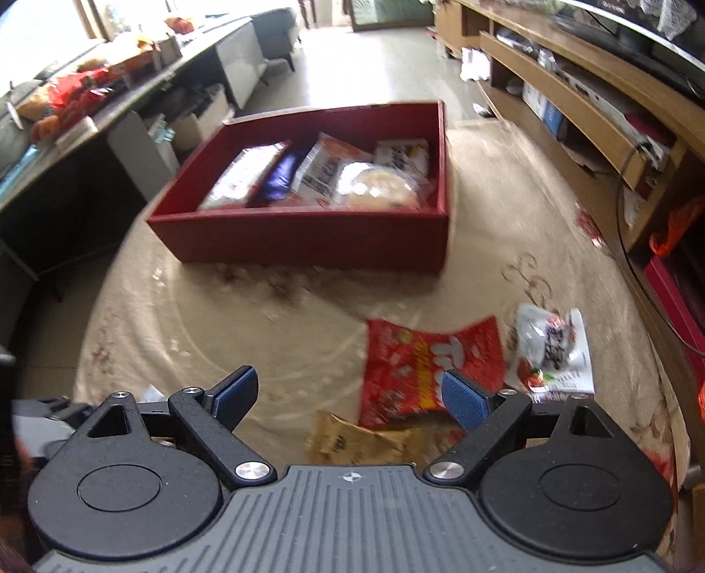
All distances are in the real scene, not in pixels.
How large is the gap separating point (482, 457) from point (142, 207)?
0.668 m

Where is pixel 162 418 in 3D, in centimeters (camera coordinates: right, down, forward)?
(-5.3, 3.4, 7.7)

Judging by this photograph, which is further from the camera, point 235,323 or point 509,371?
point 235,323

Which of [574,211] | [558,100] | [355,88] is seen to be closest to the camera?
[574,211]

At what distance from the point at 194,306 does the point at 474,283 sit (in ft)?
0.839

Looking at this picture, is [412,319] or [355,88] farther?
[355,88]

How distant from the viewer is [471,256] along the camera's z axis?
26.8 cm

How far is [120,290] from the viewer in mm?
328

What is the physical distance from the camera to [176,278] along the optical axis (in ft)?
1.040

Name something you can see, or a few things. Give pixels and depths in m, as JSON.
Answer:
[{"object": "red snack packet", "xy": [419, 366], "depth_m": 0.209}, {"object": "dark counter", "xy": [121, 107], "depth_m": 0.433}, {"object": "white packet", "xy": [551, 348], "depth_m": 0.196}, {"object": "gold packet", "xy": [357, 441], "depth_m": 0.199}]

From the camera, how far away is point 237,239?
0.273 m

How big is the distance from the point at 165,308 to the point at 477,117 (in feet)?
3.400

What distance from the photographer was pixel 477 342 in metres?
0.217

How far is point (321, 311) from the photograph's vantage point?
0.266 metres

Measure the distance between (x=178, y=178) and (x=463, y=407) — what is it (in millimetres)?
348

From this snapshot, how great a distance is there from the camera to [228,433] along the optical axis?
0.225ft

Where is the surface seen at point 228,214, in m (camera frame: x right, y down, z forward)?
(-0.101, -0.067, 0.247)

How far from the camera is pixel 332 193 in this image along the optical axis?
0.307 meters
